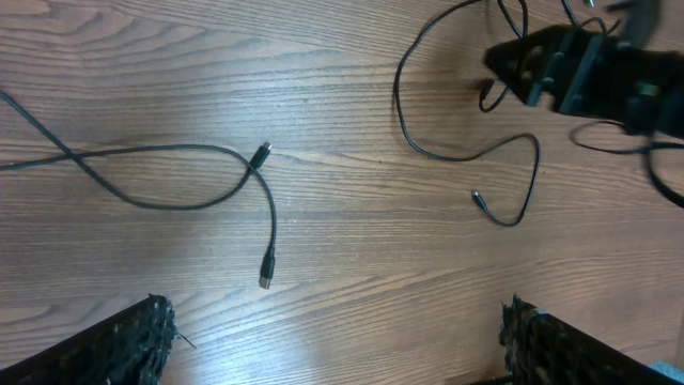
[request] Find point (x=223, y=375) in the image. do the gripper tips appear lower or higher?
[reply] higher
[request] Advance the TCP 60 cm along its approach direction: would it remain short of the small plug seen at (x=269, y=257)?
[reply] no
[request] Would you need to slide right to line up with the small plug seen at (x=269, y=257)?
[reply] no
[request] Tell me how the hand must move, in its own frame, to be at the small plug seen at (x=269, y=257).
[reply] 8.7 cm to the left; 17.7 cm down; 26.5 cm forward
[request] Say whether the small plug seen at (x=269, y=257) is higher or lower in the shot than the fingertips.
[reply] higher
